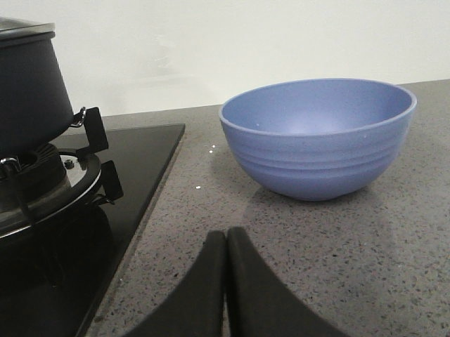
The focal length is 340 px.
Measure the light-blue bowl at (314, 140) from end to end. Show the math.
Physical span ≈ 12.4 cm
Edges: (230, 148), (407, 130)
Span in pixels = √((407 − 230)² + (148 − 130)²) = 178 px
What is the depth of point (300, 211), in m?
0.270
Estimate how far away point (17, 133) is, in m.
0.267
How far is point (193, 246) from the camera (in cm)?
24.5
